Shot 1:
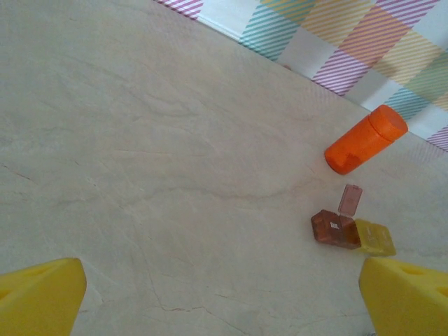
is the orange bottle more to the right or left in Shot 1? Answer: right
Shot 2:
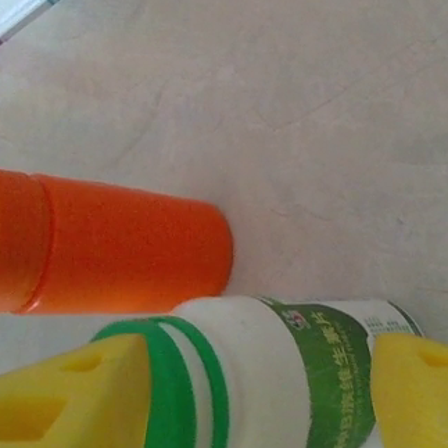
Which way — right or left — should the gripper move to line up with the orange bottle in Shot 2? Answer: left
